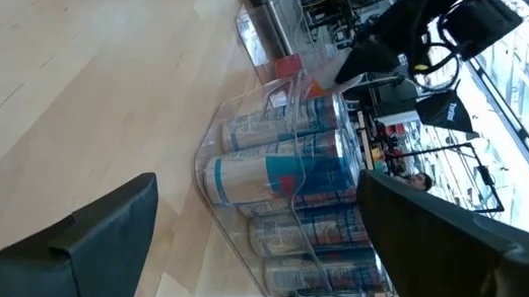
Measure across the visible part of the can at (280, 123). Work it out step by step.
Physical size ≈ 12.9 cm
Opposite edges: (221, 138), (340, 109)
Size in the image = sqrt((340 - 221)^2 + (138 - 109)^2) = 122 px
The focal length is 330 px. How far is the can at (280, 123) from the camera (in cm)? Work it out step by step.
Depth = focal length * physical size / size in the image = 330 * 12.9 / 122 = 34.9 cm
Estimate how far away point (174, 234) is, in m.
0.27
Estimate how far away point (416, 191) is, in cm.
8.7
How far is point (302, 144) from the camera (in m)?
0.29
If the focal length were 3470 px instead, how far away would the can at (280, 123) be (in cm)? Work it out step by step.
Depth = focal length * physical size / size in the image = 3470 * 12.9 / 122 = 366.9 cm
